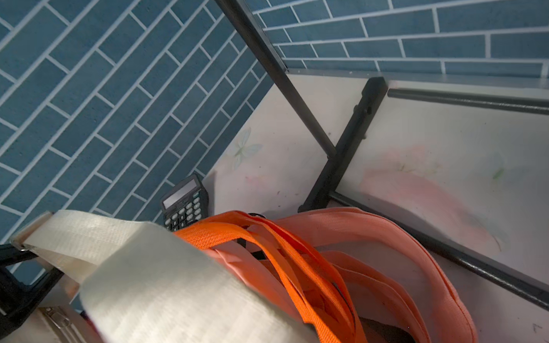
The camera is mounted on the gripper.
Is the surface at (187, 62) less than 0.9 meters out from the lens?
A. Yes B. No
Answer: A.
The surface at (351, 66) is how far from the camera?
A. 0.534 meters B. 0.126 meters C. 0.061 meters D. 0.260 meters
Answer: A.
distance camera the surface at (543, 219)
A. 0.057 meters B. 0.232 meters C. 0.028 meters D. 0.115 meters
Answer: B.
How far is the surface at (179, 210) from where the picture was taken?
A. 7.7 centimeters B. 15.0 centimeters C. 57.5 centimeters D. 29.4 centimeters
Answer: C.
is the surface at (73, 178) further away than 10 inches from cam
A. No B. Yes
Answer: B.
